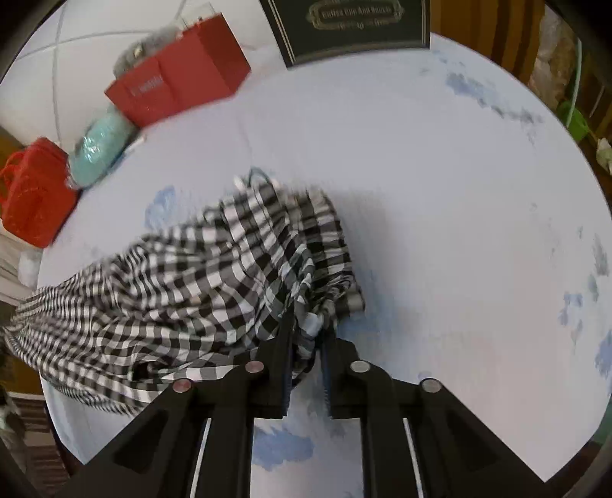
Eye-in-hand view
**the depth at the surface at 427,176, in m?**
roughly 0.203 metres

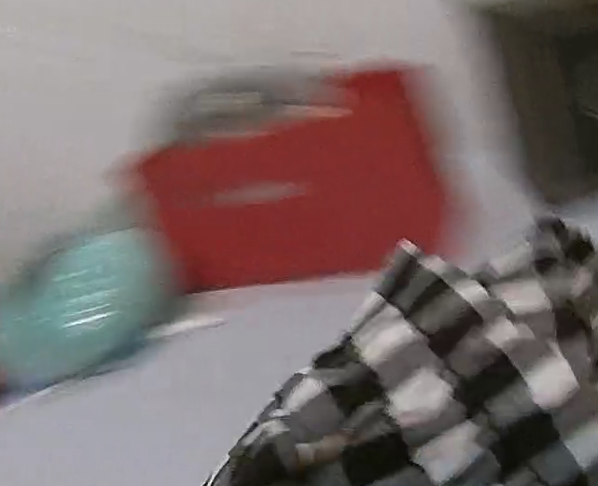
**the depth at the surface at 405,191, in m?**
roughly 0.415 metres

